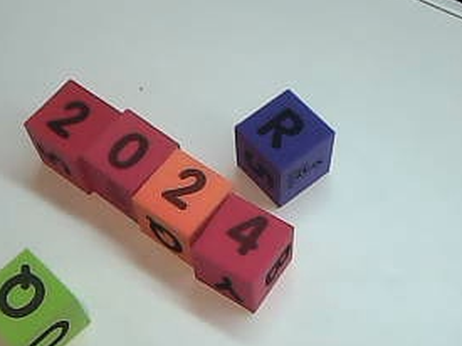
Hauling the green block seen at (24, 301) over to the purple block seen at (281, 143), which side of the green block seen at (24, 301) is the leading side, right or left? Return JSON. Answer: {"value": "right"}
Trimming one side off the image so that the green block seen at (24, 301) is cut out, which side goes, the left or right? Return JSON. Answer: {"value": "left"}
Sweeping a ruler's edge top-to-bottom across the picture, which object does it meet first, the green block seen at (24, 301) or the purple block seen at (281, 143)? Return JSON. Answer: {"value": "the purple block"}
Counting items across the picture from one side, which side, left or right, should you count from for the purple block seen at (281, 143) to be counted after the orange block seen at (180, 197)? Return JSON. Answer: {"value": "left"}
